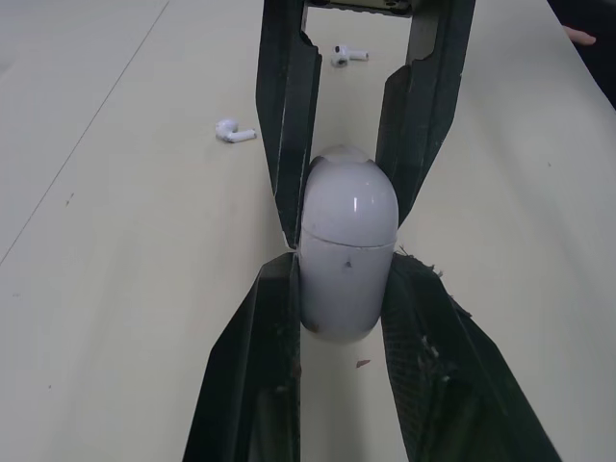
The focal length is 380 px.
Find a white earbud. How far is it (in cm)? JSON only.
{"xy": [227, 132], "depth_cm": 27.3}
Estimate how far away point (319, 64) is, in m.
0.09
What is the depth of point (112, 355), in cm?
19.2
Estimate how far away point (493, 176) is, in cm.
22.9
